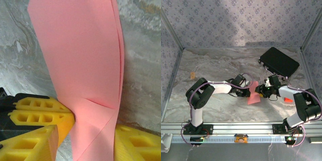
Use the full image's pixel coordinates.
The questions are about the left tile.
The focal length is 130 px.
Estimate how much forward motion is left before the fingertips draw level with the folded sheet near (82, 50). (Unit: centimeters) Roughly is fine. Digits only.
4
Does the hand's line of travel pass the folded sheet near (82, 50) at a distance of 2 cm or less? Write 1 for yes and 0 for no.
0
